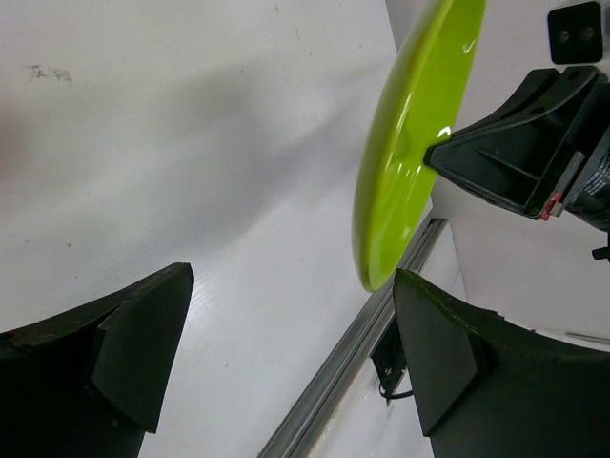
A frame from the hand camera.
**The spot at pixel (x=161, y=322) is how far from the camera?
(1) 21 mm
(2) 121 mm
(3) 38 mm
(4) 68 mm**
(2)

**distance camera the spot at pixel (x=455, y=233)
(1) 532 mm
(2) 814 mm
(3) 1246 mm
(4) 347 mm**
(2)

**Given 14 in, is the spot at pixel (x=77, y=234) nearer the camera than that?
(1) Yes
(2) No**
(1)

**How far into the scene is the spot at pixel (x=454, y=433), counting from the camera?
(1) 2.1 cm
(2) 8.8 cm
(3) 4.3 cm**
(2)

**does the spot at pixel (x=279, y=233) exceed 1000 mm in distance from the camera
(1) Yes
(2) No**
(2)

